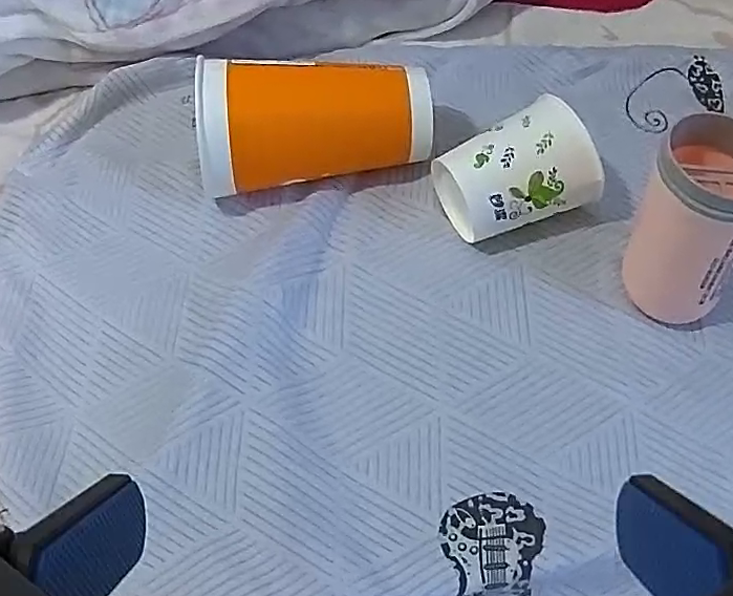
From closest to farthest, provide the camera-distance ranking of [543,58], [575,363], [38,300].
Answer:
[575,363]
[38,300]
[543,58]

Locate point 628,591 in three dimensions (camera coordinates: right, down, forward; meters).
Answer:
(0.125, 0.139, 0.340)

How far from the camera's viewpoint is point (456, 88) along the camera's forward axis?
1.708 ft

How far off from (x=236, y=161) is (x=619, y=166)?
9.46 inches

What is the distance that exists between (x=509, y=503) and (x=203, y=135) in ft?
0.829

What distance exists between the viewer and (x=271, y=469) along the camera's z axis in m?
0.376

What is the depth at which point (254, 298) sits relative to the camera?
0.422 meters

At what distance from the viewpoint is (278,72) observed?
1.423 ft

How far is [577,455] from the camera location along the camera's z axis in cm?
37.8

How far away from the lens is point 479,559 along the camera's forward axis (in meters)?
0.350

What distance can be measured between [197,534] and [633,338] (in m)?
0.251

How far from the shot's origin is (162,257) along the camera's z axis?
1.502 feet

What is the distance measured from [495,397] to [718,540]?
0.966ft

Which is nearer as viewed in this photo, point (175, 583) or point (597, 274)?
point (175, 583)

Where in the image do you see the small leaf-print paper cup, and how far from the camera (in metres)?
(516,166), 0.413 metres

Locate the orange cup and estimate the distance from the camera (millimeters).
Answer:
(311, 124), 434 millimeters

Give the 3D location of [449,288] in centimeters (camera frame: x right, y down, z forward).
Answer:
(4.6, -0.6, 43.6)

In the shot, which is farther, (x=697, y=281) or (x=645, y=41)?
(x=645, y=41)

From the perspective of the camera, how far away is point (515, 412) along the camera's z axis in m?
0.393
